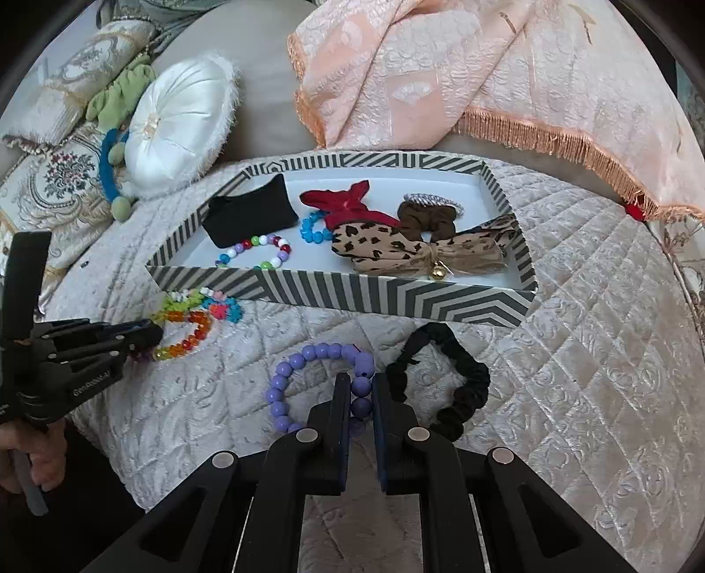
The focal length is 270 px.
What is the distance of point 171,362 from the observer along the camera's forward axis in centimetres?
17.3

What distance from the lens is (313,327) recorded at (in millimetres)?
180

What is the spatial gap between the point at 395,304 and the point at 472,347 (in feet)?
0.18

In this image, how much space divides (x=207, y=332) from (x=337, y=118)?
436 millimetres

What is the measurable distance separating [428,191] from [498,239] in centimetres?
13.8

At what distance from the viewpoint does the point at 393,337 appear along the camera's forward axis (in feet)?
0.55

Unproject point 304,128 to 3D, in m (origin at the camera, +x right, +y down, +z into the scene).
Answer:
(-0.105, -0.387, 0.464)

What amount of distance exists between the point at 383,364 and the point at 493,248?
0.385ft

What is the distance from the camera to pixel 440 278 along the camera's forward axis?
7.30 inches

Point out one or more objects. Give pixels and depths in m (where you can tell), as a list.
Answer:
- purple bead bracelet (304, 375)
- black scrunchie (460, 392): 0.130 m
- striped tray (396, 303): 0.167 m

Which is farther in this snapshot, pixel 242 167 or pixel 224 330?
pixel 242 167

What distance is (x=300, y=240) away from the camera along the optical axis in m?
0.25

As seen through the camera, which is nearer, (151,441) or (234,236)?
(151,441)

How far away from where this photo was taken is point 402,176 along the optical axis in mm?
306

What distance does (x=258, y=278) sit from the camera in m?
0.18

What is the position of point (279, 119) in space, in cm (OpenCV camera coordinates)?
(-16.5, -42.4, 46.7)

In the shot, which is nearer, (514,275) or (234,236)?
(514,275)

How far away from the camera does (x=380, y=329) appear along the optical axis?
17.3 centimetres
